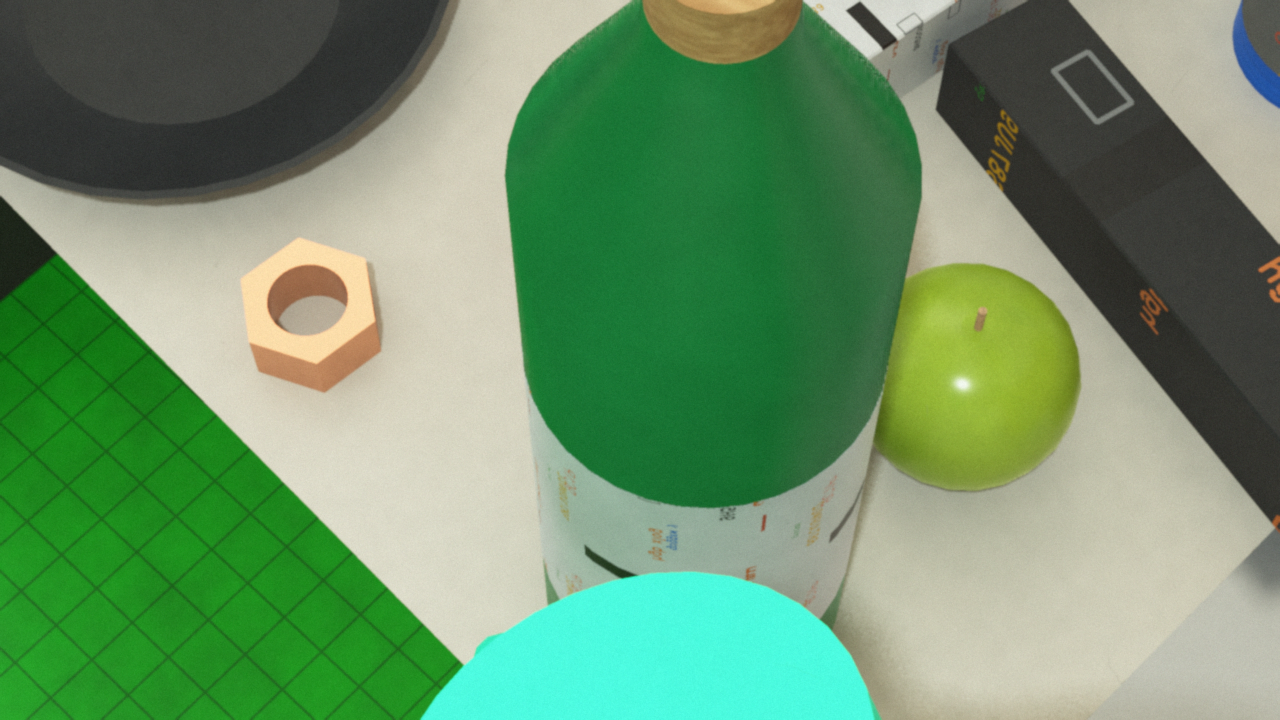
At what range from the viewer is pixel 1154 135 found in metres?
0.735

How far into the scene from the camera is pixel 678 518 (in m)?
0.560

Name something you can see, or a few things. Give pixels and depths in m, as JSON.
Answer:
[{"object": "nut", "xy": [294, 284], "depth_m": 0.745}]

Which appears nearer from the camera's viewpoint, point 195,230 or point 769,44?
point 769,44

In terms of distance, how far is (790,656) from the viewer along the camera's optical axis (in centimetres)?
34.0

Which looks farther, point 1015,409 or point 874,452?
point 874,452

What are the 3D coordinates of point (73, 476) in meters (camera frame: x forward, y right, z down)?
(1.717, -0.406, 0.084)

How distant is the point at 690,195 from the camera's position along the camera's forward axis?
46.3 cm

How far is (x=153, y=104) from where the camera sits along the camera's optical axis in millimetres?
783

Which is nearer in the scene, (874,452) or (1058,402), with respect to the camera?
(1058,402)

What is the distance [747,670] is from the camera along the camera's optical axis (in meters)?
0.341

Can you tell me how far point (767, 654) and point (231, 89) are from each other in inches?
19.15

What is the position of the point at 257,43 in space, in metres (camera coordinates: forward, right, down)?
(0.793, -0.127, -0.105)

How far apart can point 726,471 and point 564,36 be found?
0.298m

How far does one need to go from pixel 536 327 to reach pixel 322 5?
31.2cm

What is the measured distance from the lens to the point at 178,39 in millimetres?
794

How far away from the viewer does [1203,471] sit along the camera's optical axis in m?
0.727

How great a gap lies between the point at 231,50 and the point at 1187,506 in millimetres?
341
